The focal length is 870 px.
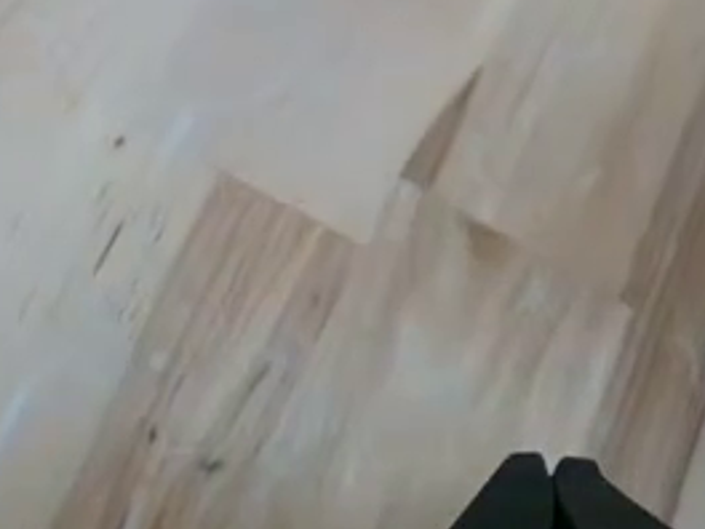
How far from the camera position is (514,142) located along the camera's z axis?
0.133 meters

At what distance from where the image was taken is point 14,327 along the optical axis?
10.9 cm

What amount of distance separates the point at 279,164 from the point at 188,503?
0.047m

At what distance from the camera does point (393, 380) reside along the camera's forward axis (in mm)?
118

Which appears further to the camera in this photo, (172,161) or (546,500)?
(172,161)

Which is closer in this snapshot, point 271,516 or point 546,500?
point 546,500

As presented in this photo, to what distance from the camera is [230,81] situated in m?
0.125

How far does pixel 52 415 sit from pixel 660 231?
0.093 m

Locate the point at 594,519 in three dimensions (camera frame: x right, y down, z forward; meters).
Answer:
(0.023, 0.024, 0.079)

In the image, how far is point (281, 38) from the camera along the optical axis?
5.07 inches

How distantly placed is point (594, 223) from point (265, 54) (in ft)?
0.179

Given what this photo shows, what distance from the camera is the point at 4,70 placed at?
11.8 centimetres

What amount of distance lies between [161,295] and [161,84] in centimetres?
2.9

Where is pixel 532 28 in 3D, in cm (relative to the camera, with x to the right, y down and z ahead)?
(2.9, -3.8, 14.0)

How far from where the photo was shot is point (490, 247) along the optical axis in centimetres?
12.7

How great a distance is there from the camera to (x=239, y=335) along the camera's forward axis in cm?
11.5

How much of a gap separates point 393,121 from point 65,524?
0.070 metres

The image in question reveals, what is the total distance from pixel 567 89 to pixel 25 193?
81 mm

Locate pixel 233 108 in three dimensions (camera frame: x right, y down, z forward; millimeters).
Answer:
(-16, -21, 124)

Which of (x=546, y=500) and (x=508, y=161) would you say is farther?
(x=508, y=161)

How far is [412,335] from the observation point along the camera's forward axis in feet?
0.395
